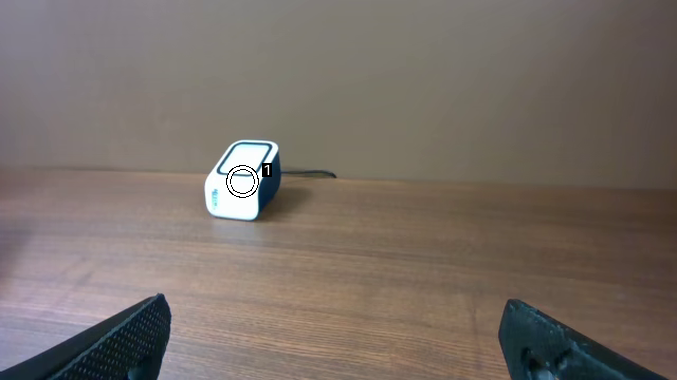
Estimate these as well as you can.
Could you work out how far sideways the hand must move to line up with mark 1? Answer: 0.138m left
